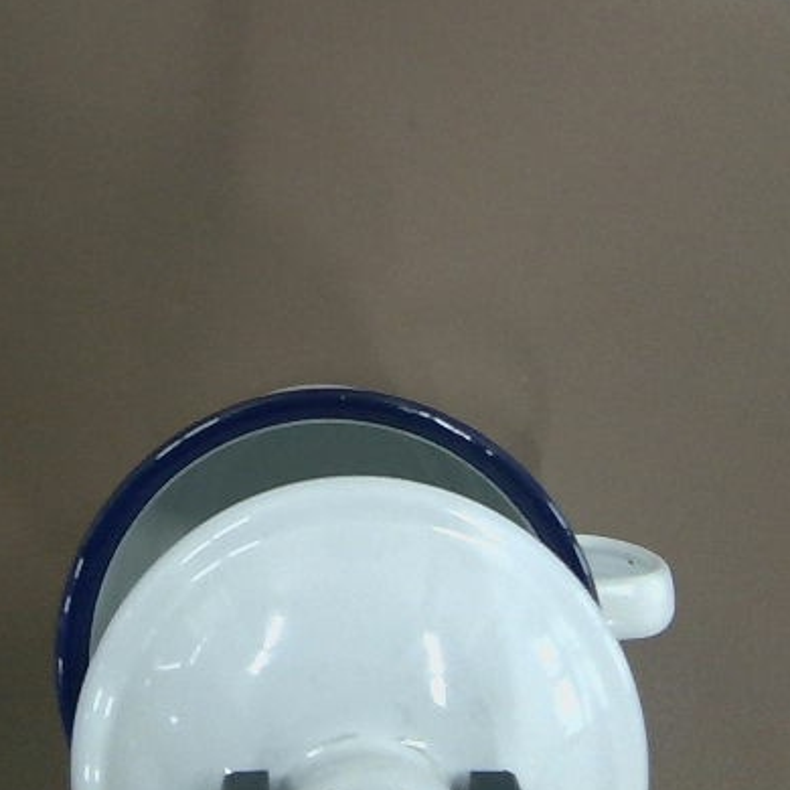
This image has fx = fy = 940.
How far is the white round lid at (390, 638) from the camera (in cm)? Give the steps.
True size ≈ 8.7 cm
Endpoints: (102, 638), (614, 638)
Size in pixels = 614 - 102 = 512 px
Depth = focal length × true size / size in pixels = 940 × 8.7 / 512 = 16.0 cm
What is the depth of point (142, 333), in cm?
28.9
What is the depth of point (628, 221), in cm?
28.9
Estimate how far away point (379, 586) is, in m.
0.155
